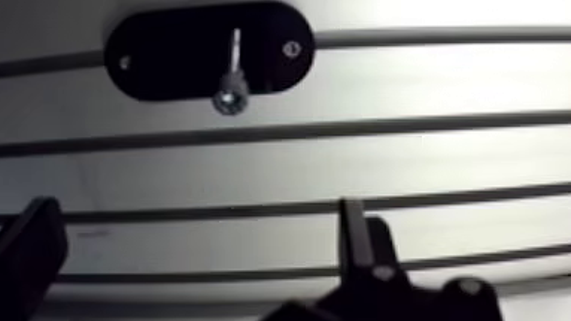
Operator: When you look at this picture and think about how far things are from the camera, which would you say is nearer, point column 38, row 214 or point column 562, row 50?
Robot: Point column 38, row 214.
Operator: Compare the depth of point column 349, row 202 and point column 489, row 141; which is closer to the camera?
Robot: Point column 349, row 202.
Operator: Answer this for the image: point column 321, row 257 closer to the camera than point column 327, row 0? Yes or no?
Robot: No.
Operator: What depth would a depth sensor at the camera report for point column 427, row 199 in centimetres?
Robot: 33.3cm.
